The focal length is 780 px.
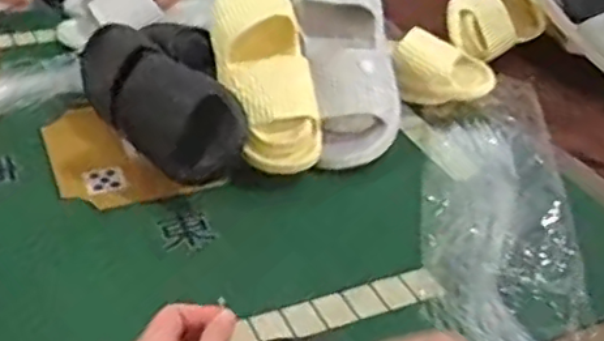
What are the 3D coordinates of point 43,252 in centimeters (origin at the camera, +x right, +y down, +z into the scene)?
(-26.6, 8.5, 80.0)

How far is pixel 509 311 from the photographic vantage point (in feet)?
2.34

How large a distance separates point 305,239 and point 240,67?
214mm

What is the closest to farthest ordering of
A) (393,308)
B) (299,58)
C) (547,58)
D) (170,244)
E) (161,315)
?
1. (161,315)
2. (393,308)
3. (170,244)
4. (299,58)
5. (547,58)

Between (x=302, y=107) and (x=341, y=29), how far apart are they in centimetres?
15.3

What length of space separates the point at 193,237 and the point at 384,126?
28.1 centimetres

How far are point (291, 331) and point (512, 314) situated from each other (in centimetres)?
20.0

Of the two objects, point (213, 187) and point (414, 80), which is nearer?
point (213, 187)

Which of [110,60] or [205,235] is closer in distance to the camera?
[205,235]

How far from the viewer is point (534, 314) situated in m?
0.71

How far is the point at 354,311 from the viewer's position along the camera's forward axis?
0.72m

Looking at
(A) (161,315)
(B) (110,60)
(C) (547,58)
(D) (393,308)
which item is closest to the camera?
(A) (161,315)

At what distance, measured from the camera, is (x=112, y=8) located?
1.15 metres

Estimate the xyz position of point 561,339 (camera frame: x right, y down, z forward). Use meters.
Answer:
(0.227, 0.147, 0.692)

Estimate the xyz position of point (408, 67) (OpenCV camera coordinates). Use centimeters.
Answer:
(14.4, -13.9, 105.1)

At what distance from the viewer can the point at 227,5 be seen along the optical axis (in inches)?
35.70

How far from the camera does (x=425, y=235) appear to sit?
2.660ft

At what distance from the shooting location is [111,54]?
99.8 cm

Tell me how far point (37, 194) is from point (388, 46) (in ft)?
1.59

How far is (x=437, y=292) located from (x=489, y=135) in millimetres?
330

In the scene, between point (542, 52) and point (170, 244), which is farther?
point (542, 52)

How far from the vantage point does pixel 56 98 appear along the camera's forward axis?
3.391 ft

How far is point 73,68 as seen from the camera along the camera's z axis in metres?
1.04
